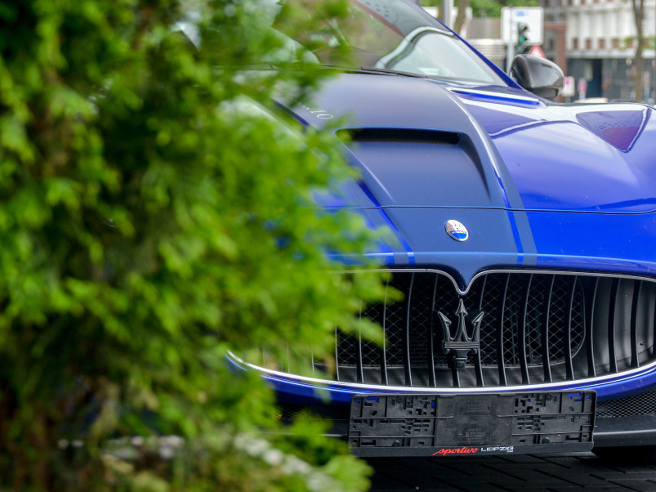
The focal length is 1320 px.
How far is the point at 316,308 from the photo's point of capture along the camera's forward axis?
2.06 metres

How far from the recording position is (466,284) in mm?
3746

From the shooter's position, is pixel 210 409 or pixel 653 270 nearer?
pixel 210 409

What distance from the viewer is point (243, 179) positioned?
2011 mm

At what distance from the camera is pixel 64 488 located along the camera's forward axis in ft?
6.68

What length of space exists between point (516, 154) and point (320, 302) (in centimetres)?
226

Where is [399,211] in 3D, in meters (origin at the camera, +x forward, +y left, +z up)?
(3.79, -0.21, 0.10)

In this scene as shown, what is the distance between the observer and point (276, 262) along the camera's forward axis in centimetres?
203

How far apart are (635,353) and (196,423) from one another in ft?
7.70

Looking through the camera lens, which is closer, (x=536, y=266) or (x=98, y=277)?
(x=98, y=277)

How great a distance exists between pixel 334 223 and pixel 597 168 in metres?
2.36

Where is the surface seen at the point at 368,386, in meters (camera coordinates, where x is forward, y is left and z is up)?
(3.68, -0.11, -0.39)

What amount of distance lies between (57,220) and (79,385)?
0.96ft

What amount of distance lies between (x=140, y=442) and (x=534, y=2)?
2897 inches

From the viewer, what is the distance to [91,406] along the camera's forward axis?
2.06 metres

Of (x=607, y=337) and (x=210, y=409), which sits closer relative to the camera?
(x=210, y=409)

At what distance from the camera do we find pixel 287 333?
6.86 ft

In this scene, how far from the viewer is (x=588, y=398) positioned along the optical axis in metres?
3.88

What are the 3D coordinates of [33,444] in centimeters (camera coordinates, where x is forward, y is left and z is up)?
(201, 45, -30)

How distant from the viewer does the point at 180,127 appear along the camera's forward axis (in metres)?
1.95

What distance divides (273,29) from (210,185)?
0.30 metres
